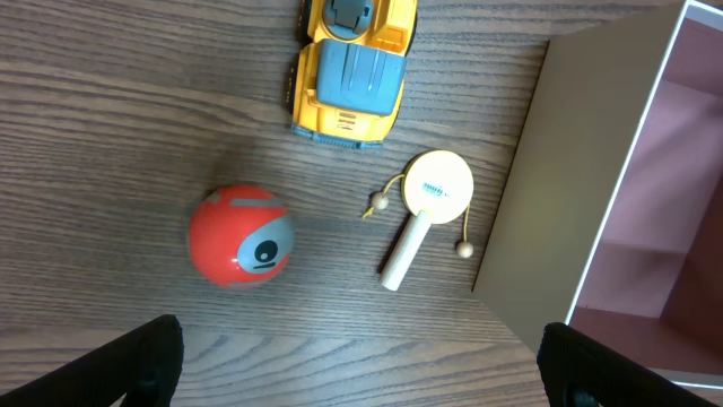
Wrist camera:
<question>How much approach distance remains between the fingertips and the red ball near 242,230? Use inches.</question>
<answer>3.5</answer>
<question>Is the pale yellow disc toy near 437,184 right of the gripper or left of it?</question>
<answer>right</answer>
<question>What's the forward offset of the pale yellow disc toy near 437,184 from the fingertips along the tool axis? Use inches.</question>
<answer>6.2</answer>
<question>In the left-right direction, how far is the red ball near 242,230 from the fingers? Use inches. Positive means right.</question>
<answer>-2.4</answer>
